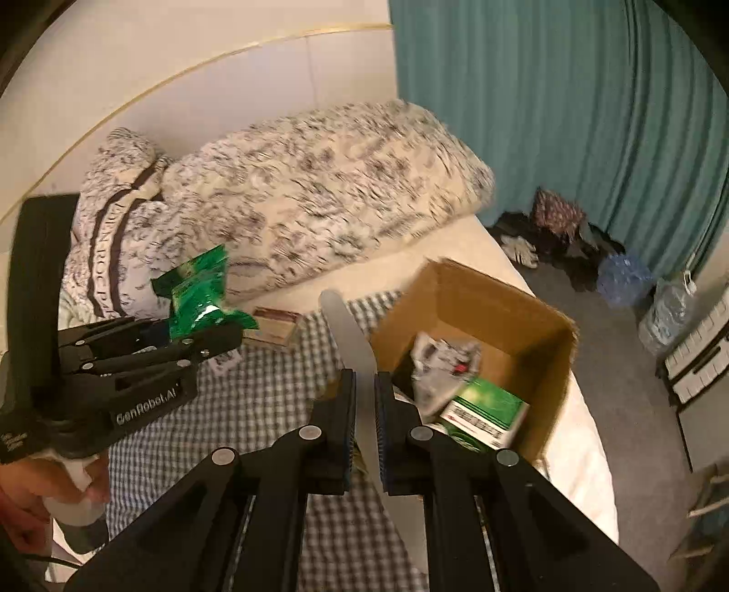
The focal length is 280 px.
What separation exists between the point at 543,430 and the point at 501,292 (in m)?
0.192

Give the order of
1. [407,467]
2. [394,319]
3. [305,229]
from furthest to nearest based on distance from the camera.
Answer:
1. [305,229]
2. [394,319]
3. [407,467]

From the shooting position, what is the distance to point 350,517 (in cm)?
31.4

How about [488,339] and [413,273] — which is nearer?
[488,339]

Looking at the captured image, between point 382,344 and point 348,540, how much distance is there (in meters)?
0.291

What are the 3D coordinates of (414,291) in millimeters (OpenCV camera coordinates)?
(67, -19, 370)

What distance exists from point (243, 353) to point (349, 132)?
21.94 inches

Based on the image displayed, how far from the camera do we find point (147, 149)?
1.621 ft

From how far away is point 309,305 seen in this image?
21.50 inches

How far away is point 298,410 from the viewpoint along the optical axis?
411 mm

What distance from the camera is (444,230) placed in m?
0.650

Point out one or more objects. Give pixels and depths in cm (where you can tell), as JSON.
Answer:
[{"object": "small brown box", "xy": [274, 326], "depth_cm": 49.6}, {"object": "rolled patterned duvet", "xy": [319, 191], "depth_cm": 55.3}, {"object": "crumpled grey pack", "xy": [442, 360], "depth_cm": 34.5}, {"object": "flat grey strip", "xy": [346, 337]}, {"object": "open cardboard box", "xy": [483, 296], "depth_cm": 37.5}, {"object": "checked cloth", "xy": [274, 387], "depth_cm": 43.9}]

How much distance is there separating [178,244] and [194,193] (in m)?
0.125

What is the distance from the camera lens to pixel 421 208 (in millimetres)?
584

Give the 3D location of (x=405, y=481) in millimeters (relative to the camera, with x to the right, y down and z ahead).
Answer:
(12, 50, 68)

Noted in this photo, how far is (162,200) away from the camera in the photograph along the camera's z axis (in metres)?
0.472

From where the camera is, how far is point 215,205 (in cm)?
50.2
